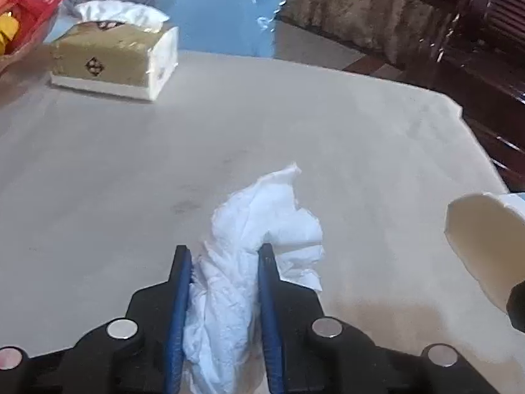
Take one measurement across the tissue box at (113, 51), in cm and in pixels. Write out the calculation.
Actual span ≈ 7.1 cm
Edge pixels: (113, 97), (114, 25)
Apparent span = √((114 - 113)² + (97 - 25)²) = 72 px
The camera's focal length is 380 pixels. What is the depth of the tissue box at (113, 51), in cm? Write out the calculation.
Depth = focal length · actual span / apparent span = 380 · 7.1 / 72 = 37.5 cm
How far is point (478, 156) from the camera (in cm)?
35.3
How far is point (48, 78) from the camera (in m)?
0.392
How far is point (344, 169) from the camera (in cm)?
31.3
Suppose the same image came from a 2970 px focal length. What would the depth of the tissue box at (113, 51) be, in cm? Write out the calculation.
Depth = focal length · actual span / apparent span = 2970 · 7.1 / 72 = 292.9 cm
